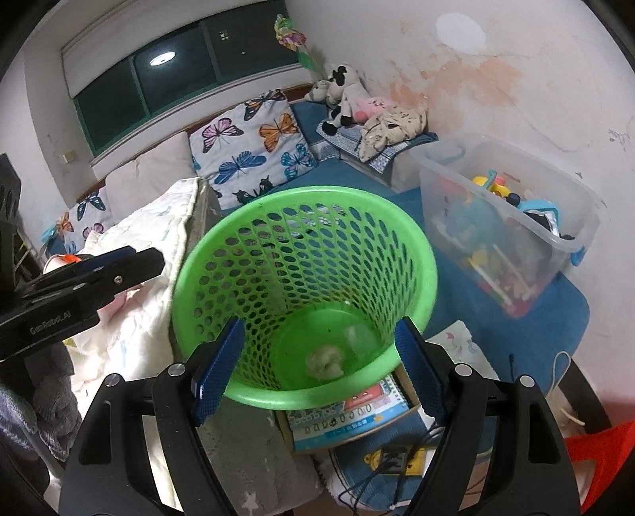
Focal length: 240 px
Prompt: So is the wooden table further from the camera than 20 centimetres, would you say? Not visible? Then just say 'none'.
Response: none

Prompt: Point to a crumpled paper wad. Not visible? Then just say 'none'.
Response: 324,359

